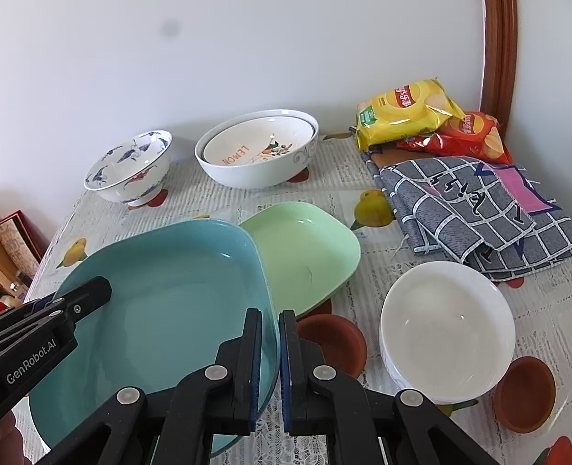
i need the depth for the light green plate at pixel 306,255 32.6 cm
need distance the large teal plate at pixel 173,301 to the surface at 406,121 40.5 cm
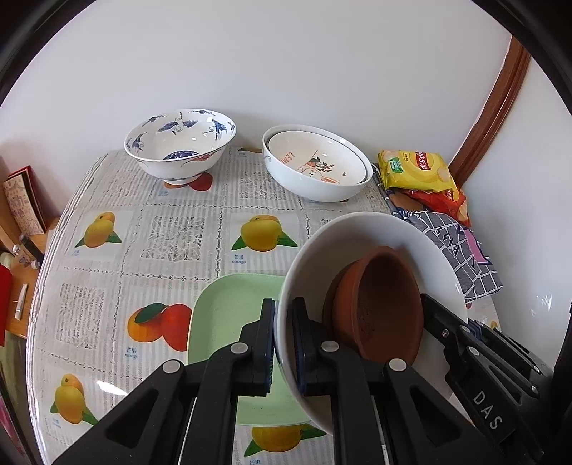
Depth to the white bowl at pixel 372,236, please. 12.4 cm
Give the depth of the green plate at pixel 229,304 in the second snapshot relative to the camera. 21.7 cm
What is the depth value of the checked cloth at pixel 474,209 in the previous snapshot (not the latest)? 30.0 cm
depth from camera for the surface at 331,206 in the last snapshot 36.8 cm
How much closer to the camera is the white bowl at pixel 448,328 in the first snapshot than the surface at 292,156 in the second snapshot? 18.7 cm
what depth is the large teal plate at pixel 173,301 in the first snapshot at 15.6 cm
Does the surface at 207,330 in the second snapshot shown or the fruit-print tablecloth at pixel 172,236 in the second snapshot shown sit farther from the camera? the fruit-print tablecloth at pixel 172,236 in the second snapshot shown
